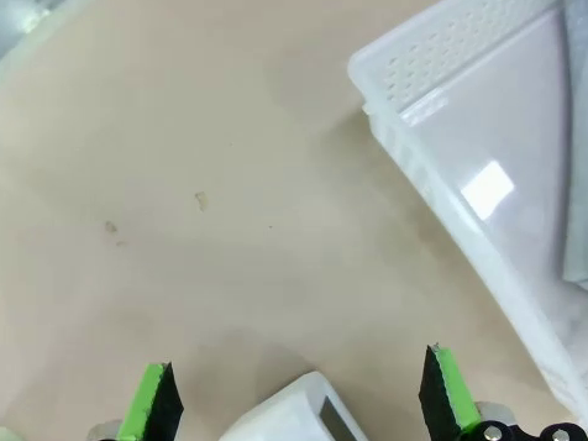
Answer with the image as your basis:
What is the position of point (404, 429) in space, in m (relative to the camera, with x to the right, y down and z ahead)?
(0.063, 0.115, 0.224)

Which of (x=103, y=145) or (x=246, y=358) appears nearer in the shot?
(x=246, y=358)

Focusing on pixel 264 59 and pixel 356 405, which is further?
pixel 264 59

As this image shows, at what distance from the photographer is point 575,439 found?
0.082 meters

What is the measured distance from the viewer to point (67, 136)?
0.277 metres

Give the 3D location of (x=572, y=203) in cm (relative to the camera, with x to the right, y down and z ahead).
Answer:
(16.4, -1.2, 22.9)

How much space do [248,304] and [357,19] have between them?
0.619ft

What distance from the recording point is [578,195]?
22.9 centimetres

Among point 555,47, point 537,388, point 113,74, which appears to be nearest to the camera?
point 537,388

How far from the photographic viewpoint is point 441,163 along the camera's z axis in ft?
0.793

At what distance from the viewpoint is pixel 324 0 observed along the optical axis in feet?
0.884

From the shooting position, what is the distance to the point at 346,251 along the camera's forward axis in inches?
9.57

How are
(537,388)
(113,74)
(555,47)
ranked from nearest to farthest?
(537,388)
(555,47)
(113,74)

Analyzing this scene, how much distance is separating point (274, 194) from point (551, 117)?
176mm

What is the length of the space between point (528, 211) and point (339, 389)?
147 millimetres

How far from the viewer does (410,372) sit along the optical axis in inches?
9.00

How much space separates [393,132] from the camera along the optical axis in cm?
17.7

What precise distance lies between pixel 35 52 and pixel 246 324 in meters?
0.267

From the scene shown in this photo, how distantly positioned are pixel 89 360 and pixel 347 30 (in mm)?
264

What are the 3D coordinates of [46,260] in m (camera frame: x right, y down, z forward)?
(-0.165, 0.025, 0.265)

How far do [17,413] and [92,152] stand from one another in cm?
19.2

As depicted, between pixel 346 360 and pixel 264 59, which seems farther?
pixel 264 59

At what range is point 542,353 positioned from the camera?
16.0cm
